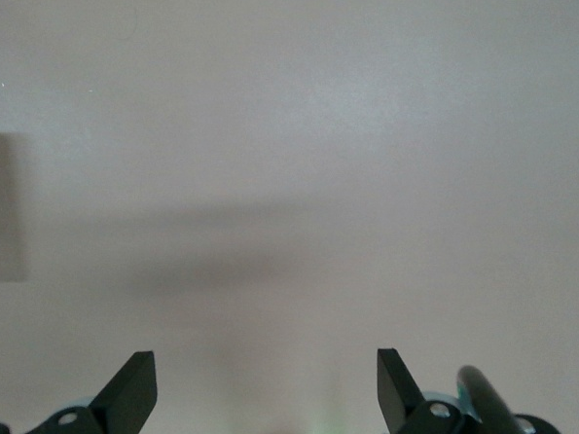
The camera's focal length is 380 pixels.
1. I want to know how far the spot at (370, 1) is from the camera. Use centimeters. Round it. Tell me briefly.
Maybe 56 centimetres.
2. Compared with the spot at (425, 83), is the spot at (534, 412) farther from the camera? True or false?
true
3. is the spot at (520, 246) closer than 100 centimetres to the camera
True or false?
true
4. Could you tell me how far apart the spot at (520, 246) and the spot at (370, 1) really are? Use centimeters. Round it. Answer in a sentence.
They're about 46 centimetres apart.
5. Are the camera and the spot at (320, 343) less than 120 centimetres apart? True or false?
true
